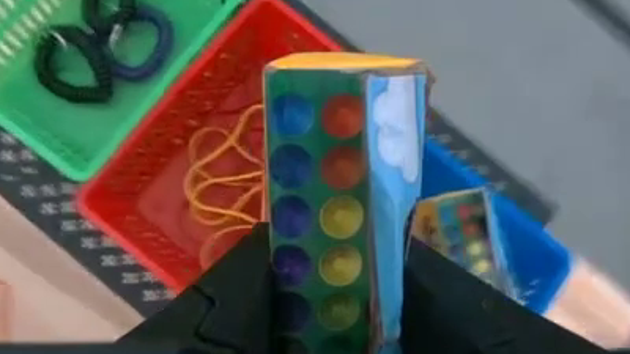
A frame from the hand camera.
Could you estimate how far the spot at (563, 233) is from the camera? It's 138.4cm away.
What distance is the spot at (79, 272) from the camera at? I'd estimate 41.9cm.
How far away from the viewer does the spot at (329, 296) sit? About 8.4cm.
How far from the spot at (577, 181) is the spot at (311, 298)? 150.1cm
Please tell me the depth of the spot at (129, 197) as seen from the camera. Depth: 29.1cm.
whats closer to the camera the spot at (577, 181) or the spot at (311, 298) The spot at (311, 298) sits closer.
